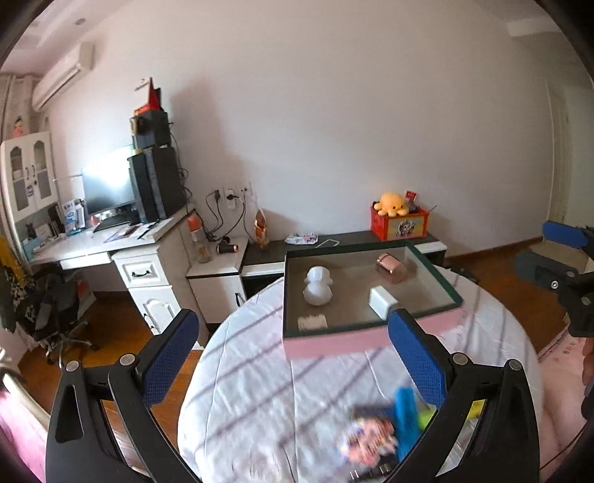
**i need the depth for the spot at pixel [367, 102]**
112.2 cm

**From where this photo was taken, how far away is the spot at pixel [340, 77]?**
106.0 cm

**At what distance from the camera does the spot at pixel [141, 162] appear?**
88.1 cm

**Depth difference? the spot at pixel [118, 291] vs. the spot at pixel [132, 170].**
72.0 cm

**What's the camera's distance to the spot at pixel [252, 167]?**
125.8 cm

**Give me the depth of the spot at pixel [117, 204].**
112.5 cm

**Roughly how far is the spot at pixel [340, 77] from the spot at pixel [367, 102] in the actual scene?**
21.9 cm

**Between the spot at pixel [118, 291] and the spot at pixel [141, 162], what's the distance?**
136.7 cm

